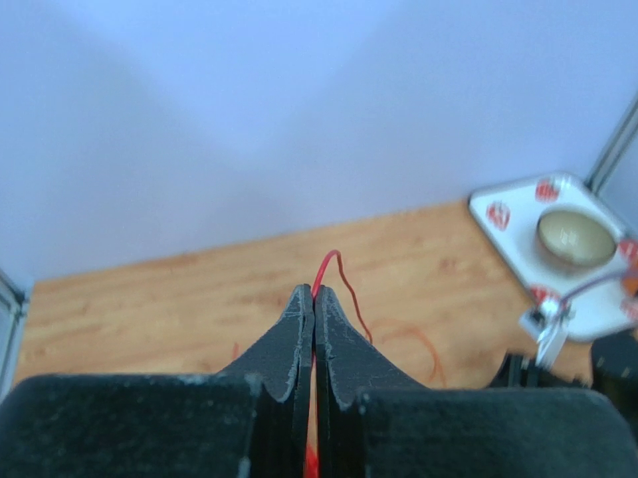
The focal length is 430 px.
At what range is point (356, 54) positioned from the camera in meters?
0.61

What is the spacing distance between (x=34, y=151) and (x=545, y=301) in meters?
0.82

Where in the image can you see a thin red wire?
(321, 272)

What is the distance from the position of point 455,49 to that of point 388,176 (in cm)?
24.2

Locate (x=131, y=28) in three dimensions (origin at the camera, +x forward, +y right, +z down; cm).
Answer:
(51.3, -22.4, -25.1)

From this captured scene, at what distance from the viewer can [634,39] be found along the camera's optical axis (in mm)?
712

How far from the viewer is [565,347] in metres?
0.68

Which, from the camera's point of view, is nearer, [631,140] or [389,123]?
[389,123]

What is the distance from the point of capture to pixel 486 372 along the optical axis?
0.65 metres

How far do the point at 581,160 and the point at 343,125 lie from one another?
1.843ft

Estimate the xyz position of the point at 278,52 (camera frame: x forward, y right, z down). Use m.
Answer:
(0.578, -0.055, -0.251)

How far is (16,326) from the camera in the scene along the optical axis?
0.74 meters

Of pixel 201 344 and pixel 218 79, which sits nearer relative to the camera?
pixel 218 79

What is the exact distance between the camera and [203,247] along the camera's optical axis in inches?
32.01

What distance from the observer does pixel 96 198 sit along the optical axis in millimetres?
674

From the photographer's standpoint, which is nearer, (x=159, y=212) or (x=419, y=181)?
(x=159, y=212)

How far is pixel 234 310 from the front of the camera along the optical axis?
72.9 cm

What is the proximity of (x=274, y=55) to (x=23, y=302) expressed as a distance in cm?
62.8
